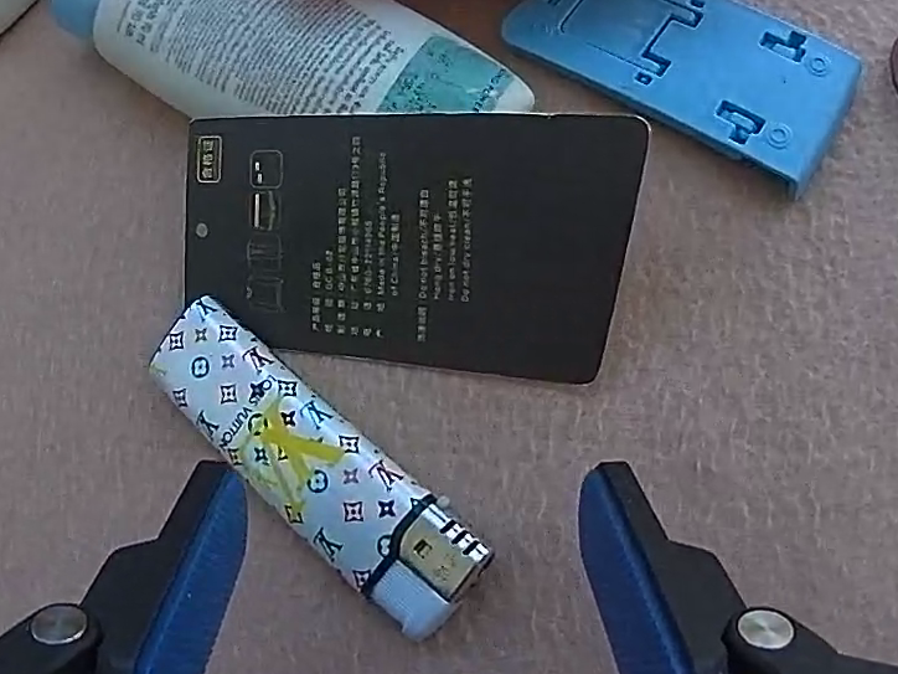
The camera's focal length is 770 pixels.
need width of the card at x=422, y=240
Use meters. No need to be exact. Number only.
0.05
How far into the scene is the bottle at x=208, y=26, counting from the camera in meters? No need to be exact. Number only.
0.16
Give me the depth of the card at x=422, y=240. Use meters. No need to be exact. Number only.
0.14
